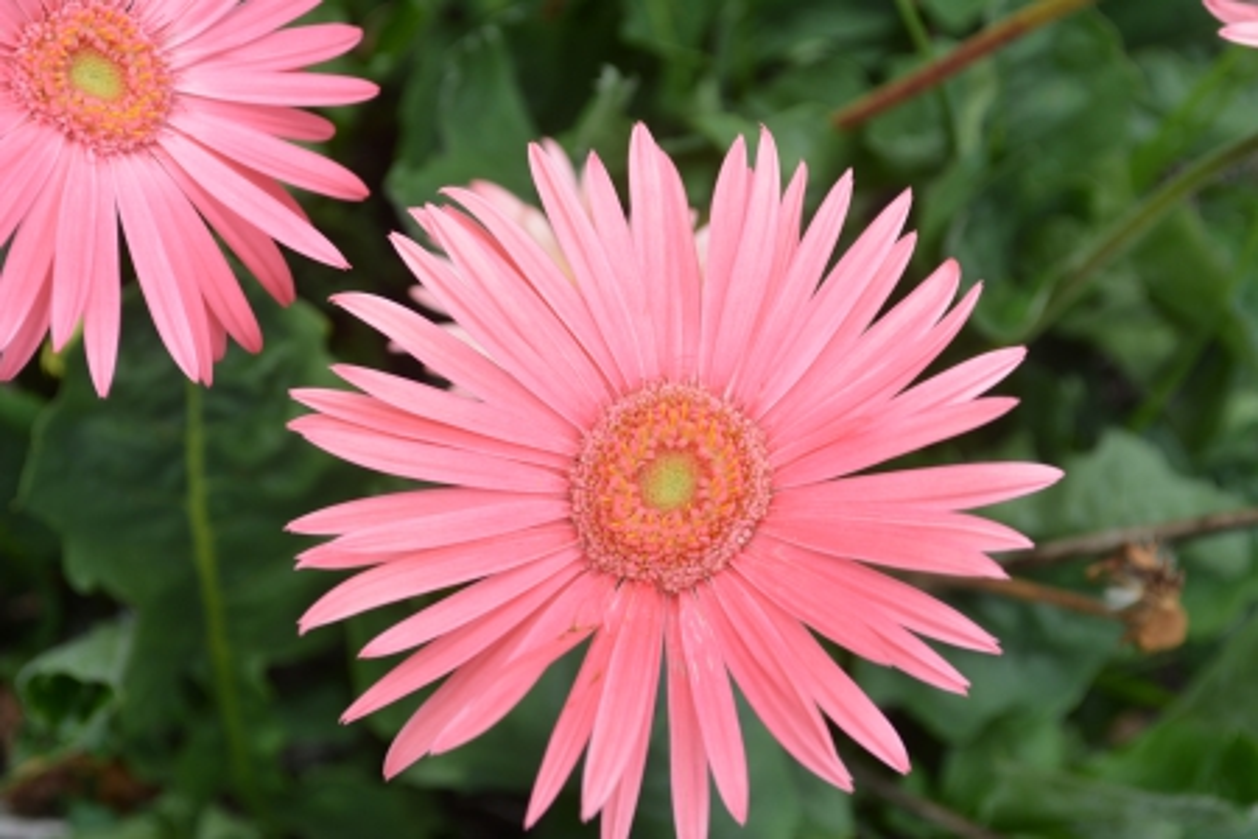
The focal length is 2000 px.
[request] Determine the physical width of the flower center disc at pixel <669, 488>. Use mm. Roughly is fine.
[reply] 26
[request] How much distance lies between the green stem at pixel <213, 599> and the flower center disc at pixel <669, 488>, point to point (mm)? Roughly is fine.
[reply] 89
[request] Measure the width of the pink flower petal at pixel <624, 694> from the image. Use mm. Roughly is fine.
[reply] 6
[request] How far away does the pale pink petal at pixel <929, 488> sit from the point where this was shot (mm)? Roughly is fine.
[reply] 247
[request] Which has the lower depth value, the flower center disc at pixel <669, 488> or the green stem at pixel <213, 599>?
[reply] flower center disc
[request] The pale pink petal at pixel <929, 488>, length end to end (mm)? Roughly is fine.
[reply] 35
